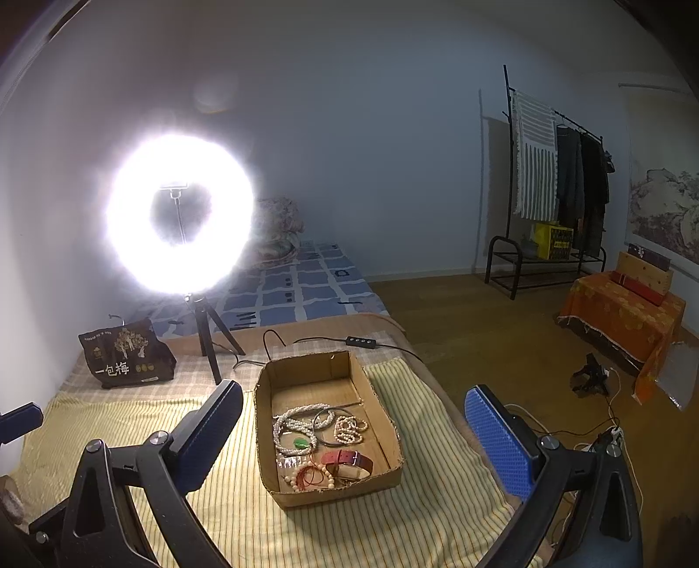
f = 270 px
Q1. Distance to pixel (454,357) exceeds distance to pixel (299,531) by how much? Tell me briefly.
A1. In this image, pixel (454,357) is behind pixel (299,531) by roughly 86.2 cm.

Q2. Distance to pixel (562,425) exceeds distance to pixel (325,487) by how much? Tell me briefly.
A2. In this image, pixel (562,425) is behind pixel (325,487) by roughly 35.6 cm.

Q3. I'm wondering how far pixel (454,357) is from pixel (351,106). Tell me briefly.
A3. Measured in 3D, the distance from pixel (351,106) to pixel (454,357) is 162.5 cm.

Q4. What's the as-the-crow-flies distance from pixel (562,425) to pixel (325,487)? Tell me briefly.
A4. Going straight from pixel (562,425) to pixel (325,487) covers 86.8 cm.

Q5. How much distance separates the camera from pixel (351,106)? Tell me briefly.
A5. Pixel (351,106) lies at roughly 142.3 cm from the camera.

